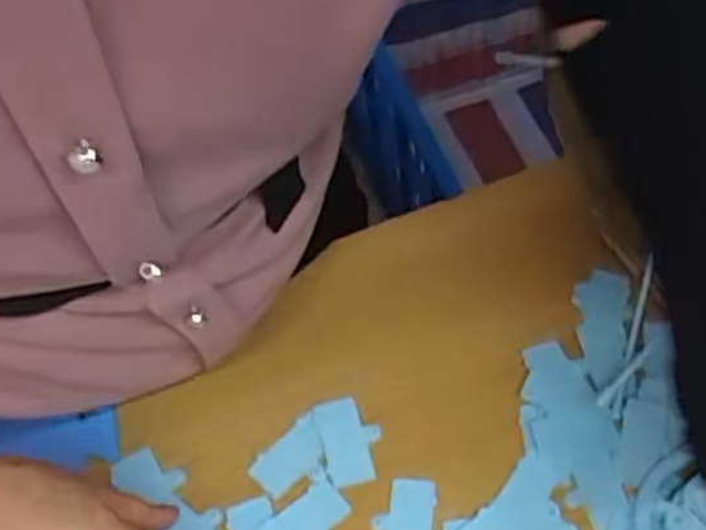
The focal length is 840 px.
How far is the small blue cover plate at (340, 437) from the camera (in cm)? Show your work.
Opposite edges: (338, 399), (361, 484)
Real size ~ 5.2 cm
Size in pixels = sqrt((361 - 338)**2 + (484 - 399)**2) = 88 px
Depth = focal length * real size / size in pixels = 840 * 5.2 / 88 = 49.6 cm
